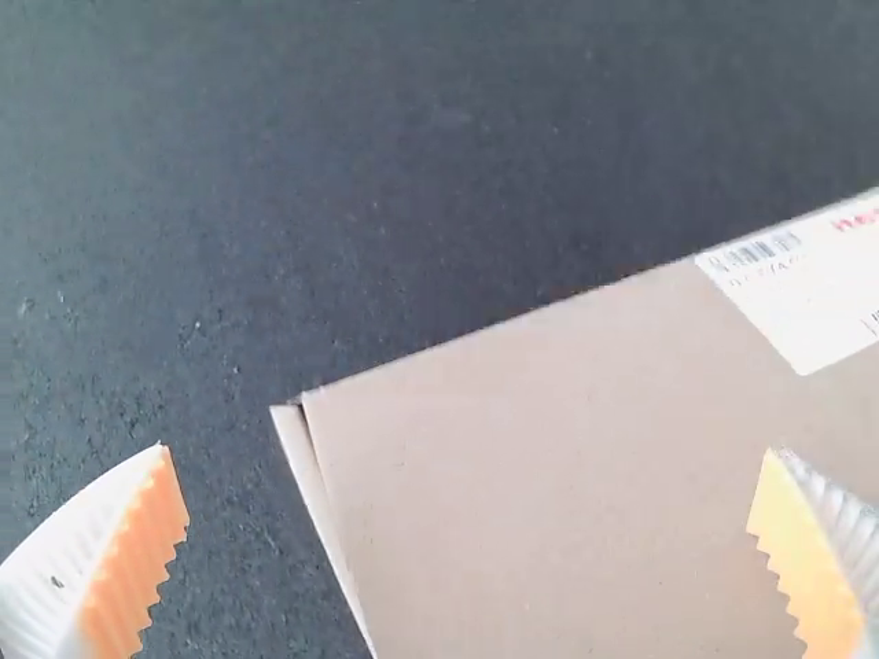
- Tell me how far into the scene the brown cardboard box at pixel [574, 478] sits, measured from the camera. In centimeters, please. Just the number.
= 15.1
